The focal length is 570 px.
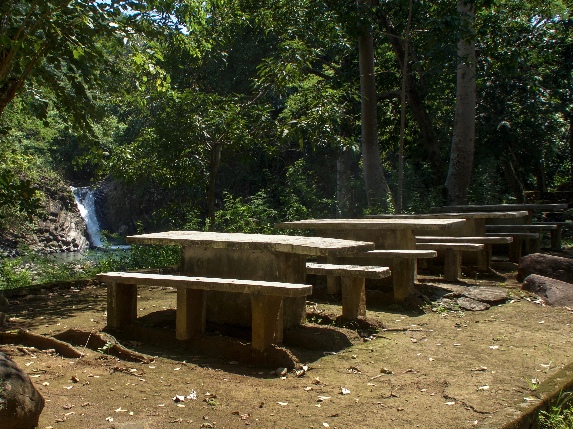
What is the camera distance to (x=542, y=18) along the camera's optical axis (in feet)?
64.1

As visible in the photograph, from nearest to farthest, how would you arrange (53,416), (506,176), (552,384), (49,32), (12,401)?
1. (12,401)
2. (53,416)
3. (552,384)
4. (49,32)
5. (506,176)

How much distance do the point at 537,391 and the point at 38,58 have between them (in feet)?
14.9

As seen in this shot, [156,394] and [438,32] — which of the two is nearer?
[156,394]

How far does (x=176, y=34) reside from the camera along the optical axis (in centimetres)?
680

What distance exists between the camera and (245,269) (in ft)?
15.7

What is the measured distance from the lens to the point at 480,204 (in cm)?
1120

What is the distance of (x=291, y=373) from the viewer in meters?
3.83

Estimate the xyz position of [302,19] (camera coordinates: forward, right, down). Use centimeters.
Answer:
(1098, 28, -372)

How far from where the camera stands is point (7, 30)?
477 cm

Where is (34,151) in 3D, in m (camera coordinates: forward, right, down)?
(17.85, -8.38, -2.10)

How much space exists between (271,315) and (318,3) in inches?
319

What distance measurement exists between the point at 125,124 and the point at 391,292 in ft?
45.7

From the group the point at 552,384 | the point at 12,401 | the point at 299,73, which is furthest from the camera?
the point at 299,73

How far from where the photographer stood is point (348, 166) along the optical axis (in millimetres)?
15272

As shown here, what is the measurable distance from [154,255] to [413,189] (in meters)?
7.86

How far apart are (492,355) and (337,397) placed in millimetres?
1455

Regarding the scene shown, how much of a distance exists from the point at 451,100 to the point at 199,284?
14986 mm

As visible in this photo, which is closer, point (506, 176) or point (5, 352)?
point (5, 352)

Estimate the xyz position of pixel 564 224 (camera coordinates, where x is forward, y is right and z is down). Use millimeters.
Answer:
(10168, 4523, 170)

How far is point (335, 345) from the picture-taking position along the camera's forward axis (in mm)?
4452

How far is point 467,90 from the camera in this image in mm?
11955

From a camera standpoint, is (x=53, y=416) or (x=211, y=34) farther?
(x=211, y=34)
